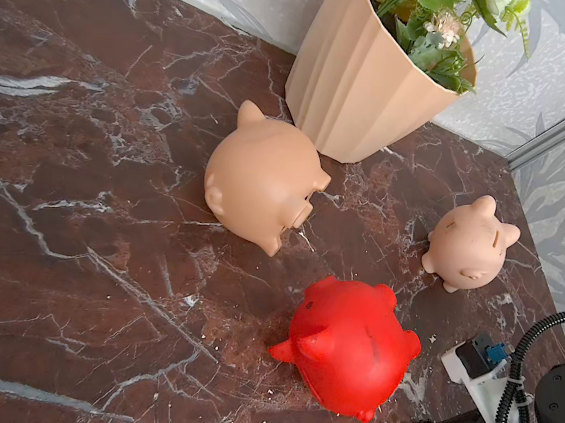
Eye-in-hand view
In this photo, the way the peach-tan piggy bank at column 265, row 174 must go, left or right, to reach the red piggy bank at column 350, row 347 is right.
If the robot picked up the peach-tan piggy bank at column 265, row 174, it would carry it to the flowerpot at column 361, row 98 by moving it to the right in the frame.
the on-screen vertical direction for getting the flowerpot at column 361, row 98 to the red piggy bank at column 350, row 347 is down
